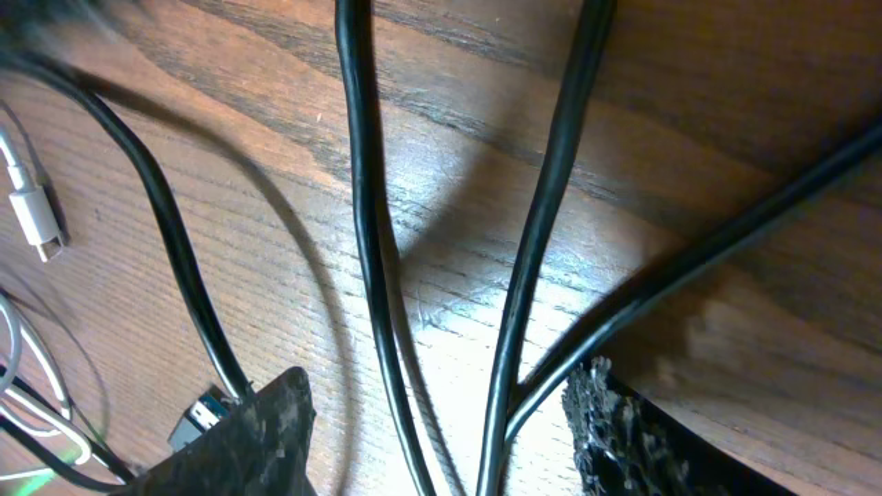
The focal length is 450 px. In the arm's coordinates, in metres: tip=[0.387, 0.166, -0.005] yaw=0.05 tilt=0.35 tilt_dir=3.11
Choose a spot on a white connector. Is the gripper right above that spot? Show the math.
White connector: pixel (29, 199)
Going straight down, the gripper lands at: (455, 372)
Error right in the picture ≈ -0.141 m
Error up in the picture ≈ 0.028 m
Picture right, in the arm's axes = (cos(yaw), sin(yaw)) = (cos(0.05), sin(0.05)) = (0.999, 0.050)
Picture up, in the arm's axes = (-sin(yaw), cos(yaw)) = (-0.050, 0.999)
Move = error right · picture right + error up · picture up = -0.141 · (0.999, 0.050) + 0.028 · (-0.050, 0.999) = (-0.142, 0.021) m
New position = tip + move = (0.387, 0.166) + (-0.142, 0.021) = (0.245, 0.187) m
Distance to move = √((-0.142)² + 0.021²) = 0.144 m
Lined up (within 0.02 m)? 0.144 ≥ 0.02, so no
